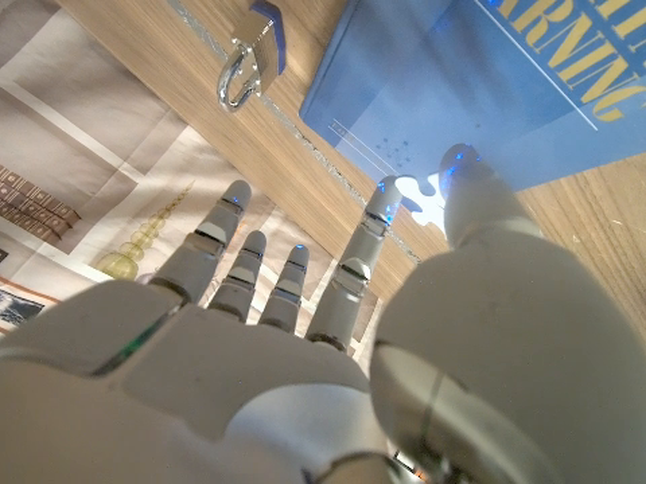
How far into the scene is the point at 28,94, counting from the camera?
443 mm

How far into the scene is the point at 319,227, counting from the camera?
596 mm

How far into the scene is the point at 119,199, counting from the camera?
497 mm

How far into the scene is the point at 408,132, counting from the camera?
232 mm

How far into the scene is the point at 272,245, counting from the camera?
617 mm

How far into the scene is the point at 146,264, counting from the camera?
505 mm

